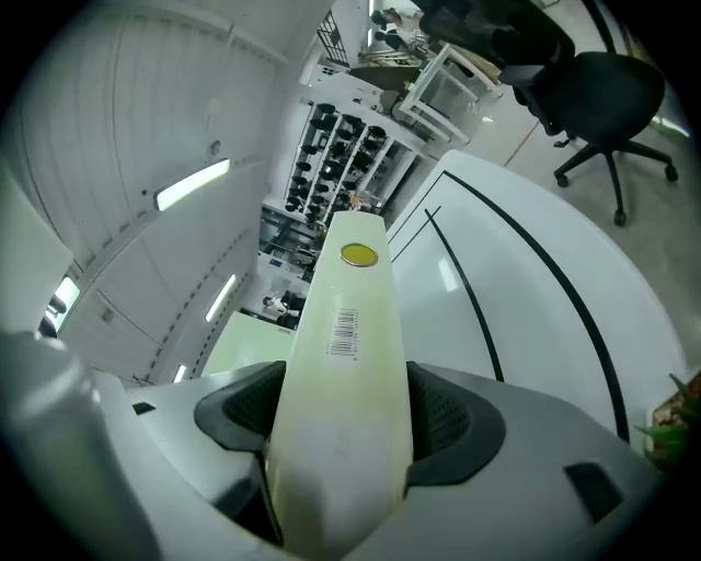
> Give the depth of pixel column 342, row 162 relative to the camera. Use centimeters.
236.8 cm, roughly.
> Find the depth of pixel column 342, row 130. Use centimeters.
It's about 199.1 cm away.
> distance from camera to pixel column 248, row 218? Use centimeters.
The depth is 326.9 cm.
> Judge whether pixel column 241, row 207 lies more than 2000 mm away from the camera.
Yes
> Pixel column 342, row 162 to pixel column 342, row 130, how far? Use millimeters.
Around 500 mm, point to point.
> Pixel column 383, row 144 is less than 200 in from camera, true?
Yes
